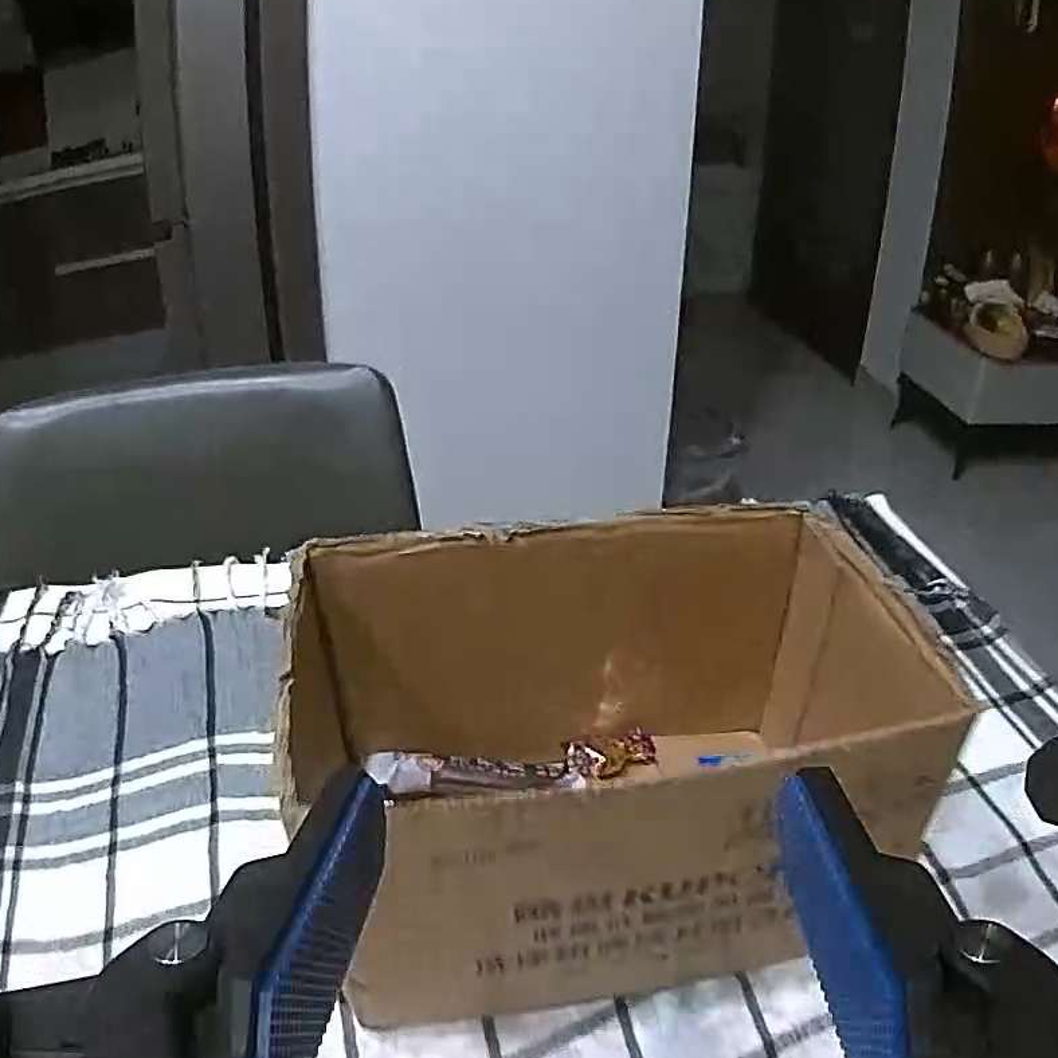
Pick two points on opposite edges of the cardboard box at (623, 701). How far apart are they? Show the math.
Actual span ≈ 20.1 cm
Edge pixels: (603, 520), (656, 990)
Span in pixels = √((656 − 603)² + (990 − 520)²) = 473 px
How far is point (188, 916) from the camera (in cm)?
33.8
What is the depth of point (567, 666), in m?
0.391
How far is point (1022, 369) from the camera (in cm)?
202.9
